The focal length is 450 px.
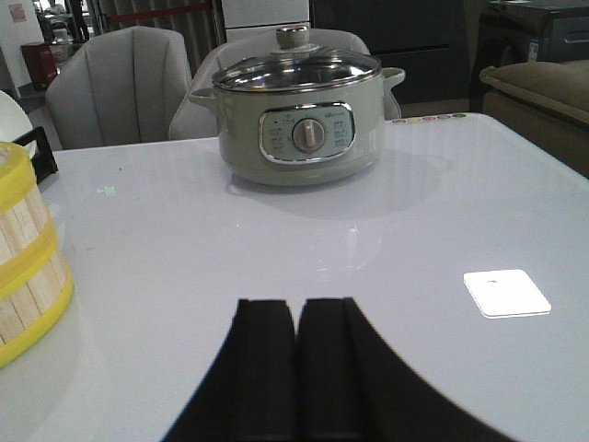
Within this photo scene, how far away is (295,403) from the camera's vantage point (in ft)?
0.271

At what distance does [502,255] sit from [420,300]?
0.366 feet

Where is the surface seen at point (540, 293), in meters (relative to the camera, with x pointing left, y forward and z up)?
(-0.212, 0.388, -0.070)

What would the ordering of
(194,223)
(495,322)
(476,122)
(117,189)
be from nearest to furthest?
(495,322) < (194,223) < (117,189) < (476,122)

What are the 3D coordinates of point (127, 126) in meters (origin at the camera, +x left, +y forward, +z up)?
(0.546, 1.516, 0.279)

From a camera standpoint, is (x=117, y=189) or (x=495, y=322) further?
(x=117, y=189)

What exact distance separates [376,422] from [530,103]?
154.7cm

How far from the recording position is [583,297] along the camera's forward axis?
14.92 inches

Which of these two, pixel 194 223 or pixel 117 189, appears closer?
pixel 194 223

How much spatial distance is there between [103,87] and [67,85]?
104 mm

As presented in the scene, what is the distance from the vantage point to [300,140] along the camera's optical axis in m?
0.554

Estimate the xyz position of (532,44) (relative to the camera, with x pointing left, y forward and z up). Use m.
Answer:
(-0.886, 1.682, 0.609)

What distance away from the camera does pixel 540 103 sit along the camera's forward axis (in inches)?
52.70

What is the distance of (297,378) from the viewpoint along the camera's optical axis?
9.1 centimetres

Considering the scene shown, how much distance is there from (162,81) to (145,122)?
15.8 cm

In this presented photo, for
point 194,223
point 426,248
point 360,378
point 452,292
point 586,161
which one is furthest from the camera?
point 586,161

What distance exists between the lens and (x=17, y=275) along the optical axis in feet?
1.210

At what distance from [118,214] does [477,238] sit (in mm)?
443

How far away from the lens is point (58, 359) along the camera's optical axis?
370mm

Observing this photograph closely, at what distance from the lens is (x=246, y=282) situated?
0.438 m

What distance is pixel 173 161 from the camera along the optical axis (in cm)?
77.0

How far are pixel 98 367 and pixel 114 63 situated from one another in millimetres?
1324

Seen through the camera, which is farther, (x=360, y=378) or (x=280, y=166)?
(x=280, y=166)
